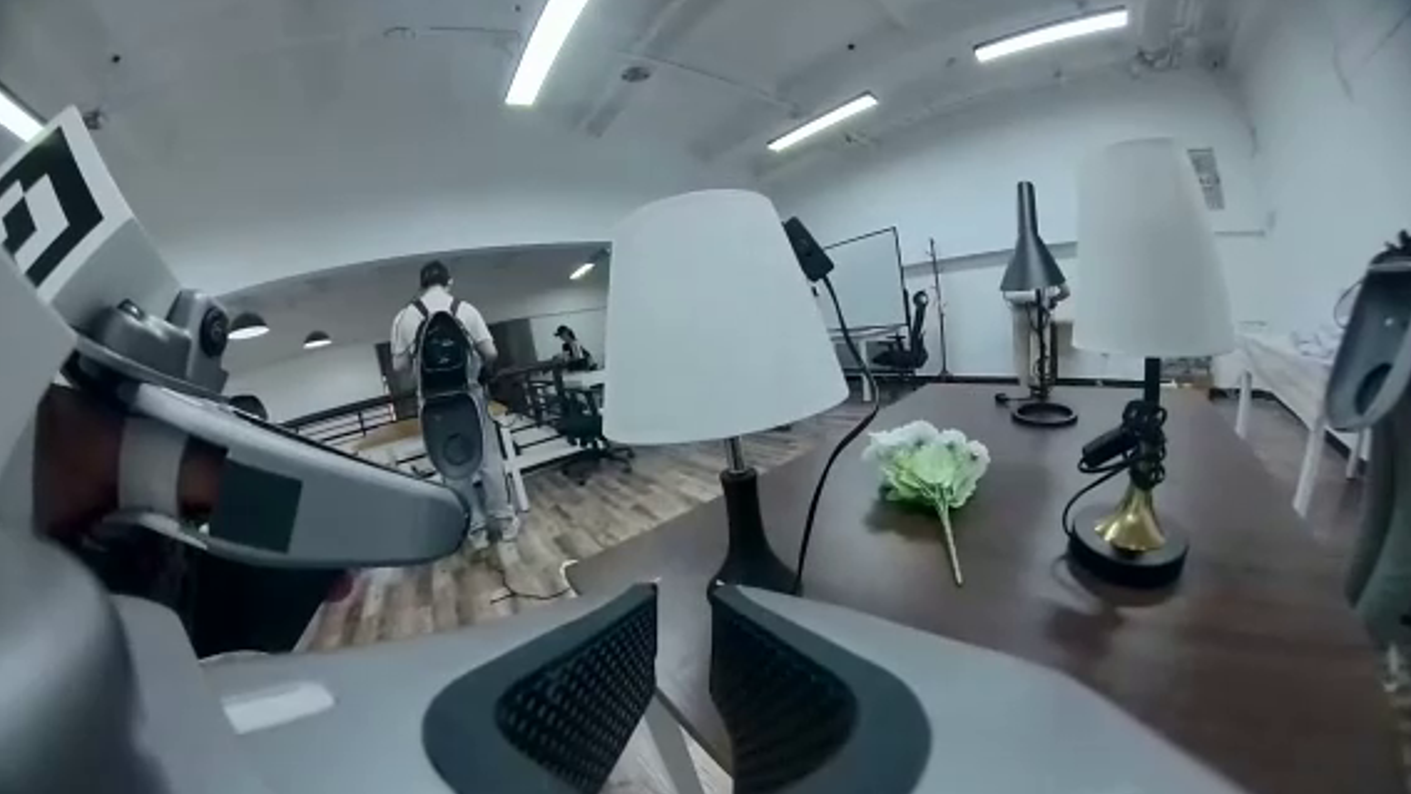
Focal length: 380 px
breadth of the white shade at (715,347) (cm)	15.8
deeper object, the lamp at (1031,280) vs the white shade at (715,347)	lamp
